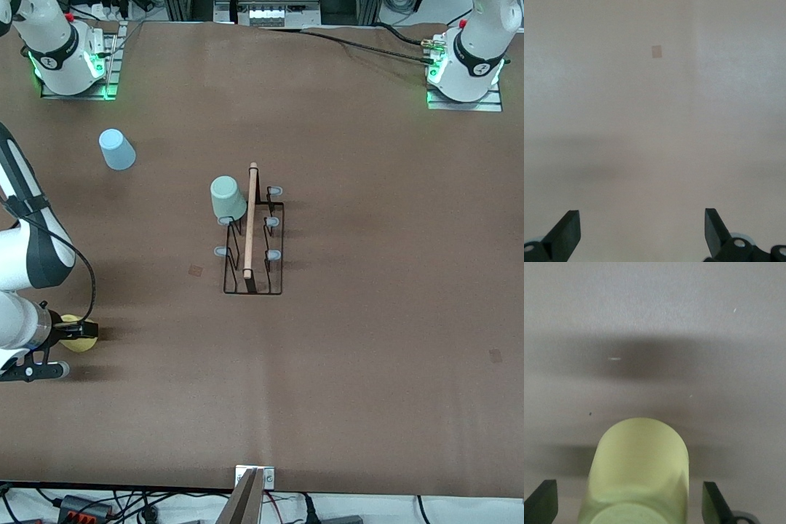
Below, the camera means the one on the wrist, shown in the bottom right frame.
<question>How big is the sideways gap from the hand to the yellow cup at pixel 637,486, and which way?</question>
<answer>0.005 m to the right</answer>
